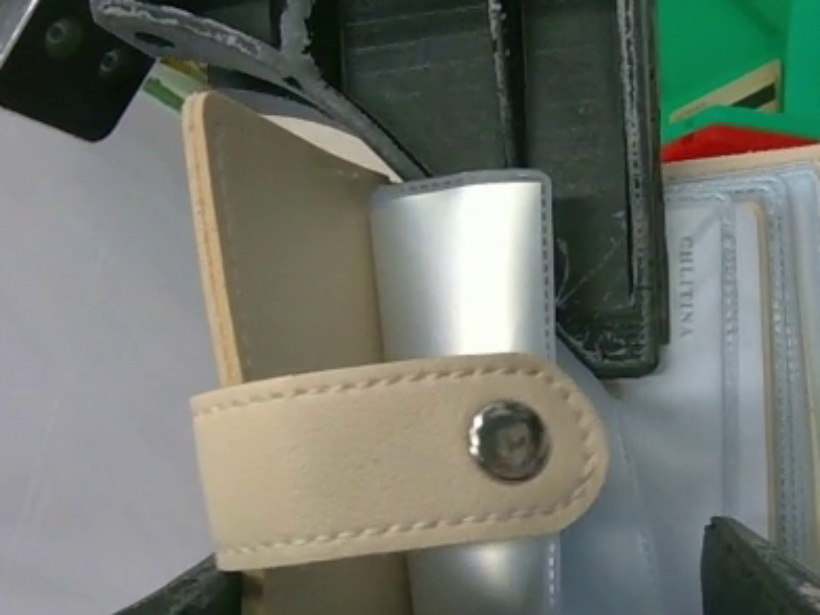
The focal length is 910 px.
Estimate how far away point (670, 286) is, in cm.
16.1
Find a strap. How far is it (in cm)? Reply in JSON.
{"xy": [347, 475], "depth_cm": 10.7}
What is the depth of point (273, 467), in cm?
10.8
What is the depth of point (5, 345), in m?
0.675
